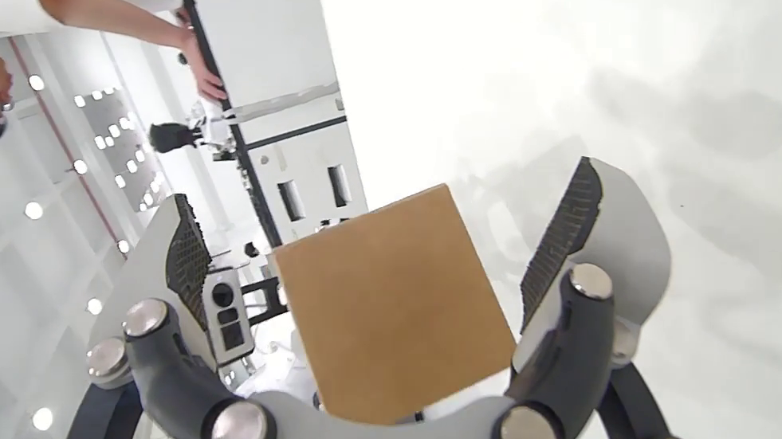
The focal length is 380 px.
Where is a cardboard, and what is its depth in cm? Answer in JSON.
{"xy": [392, 303], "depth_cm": 15.9}
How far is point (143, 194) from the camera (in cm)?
667.2
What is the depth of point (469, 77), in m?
0.284
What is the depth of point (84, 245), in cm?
624.9
